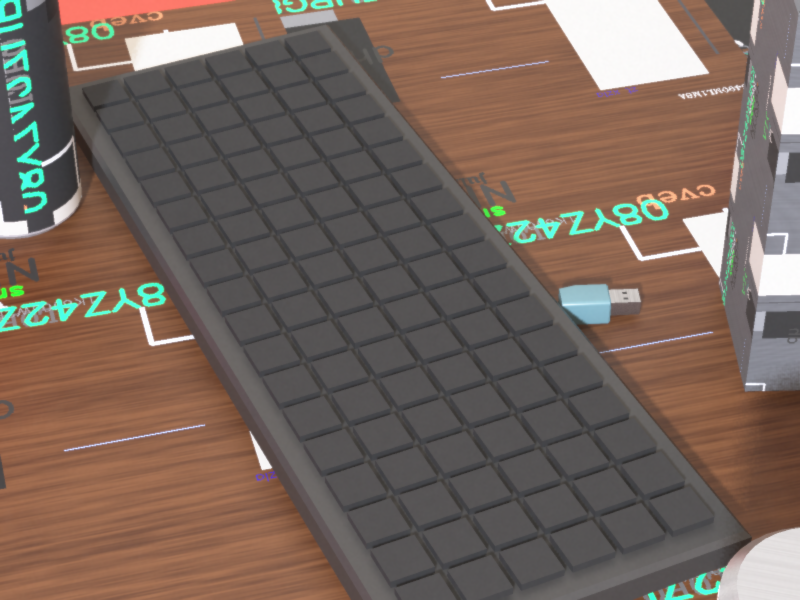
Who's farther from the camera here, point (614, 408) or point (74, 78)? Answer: Point (74, 78)
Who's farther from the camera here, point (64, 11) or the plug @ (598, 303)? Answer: Point (64, 11)
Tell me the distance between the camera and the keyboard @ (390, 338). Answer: 30 inches
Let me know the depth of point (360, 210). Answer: 33 inches
